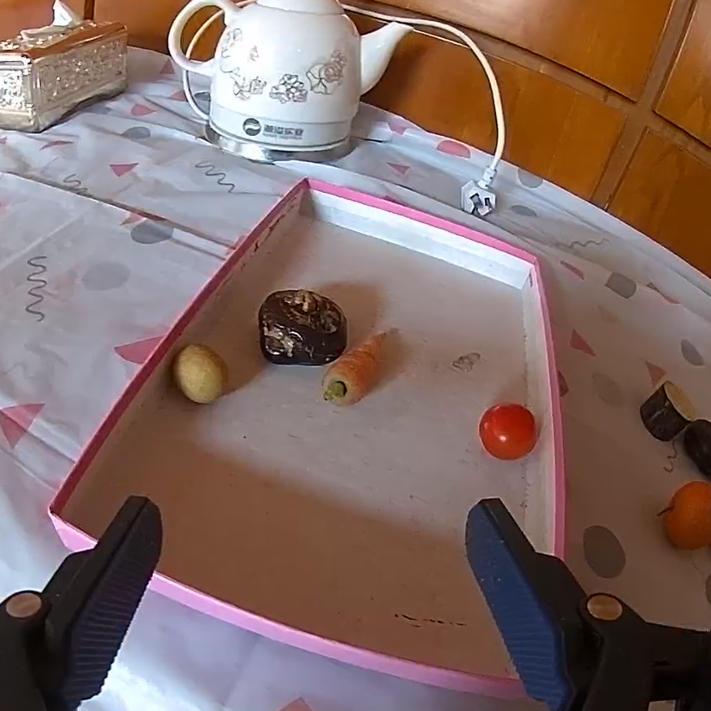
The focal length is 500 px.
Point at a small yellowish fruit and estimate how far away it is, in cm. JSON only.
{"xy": [201, 374], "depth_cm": 21.4}
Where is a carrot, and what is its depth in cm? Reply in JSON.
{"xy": [355, 368], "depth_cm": 23.4}
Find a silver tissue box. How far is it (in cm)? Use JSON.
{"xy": [49, 76], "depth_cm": 41.1}
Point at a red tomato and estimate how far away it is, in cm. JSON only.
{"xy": [508, 429], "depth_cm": 22.3}
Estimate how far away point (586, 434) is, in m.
0.267
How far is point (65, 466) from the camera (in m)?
0.194
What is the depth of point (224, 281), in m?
0.263
